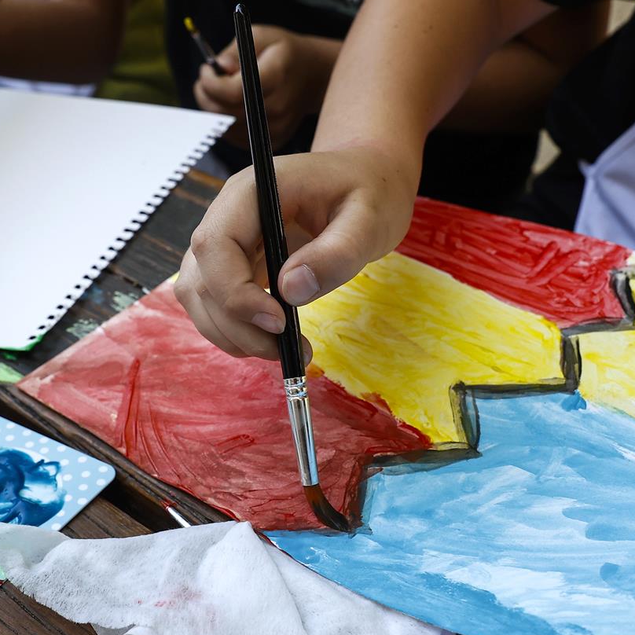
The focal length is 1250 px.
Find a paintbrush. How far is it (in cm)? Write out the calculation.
Pixel: (277, 263)
Edge pixels: (240, 5), (327, 526)
Apparent size = sqrt((327 - 240)^2 + (526 - 5)^2) = 528 px
Physical size: about 18.2 cm
Distance from the camera = focal length * physical size / apparent size = 1250 * 18.2 / 528 = 43.1 cm
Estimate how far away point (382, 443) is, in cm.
44.1
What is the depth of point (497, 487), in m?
0.42
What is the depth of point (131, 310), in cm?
51.9
